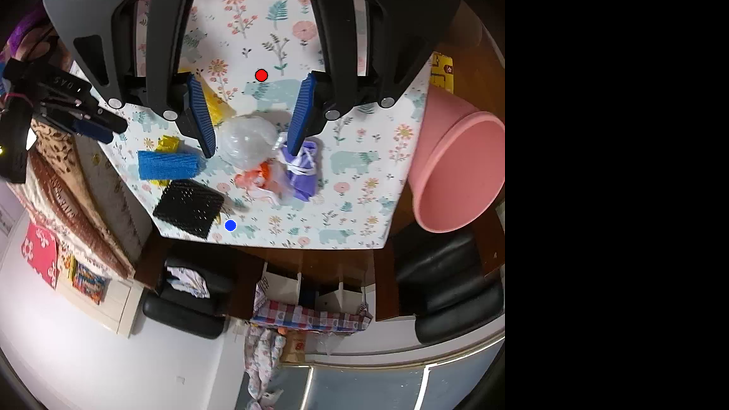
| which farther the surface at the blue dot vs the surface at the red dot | the surface at the blue dot |
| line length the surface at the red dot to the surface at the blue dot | 11 inches |
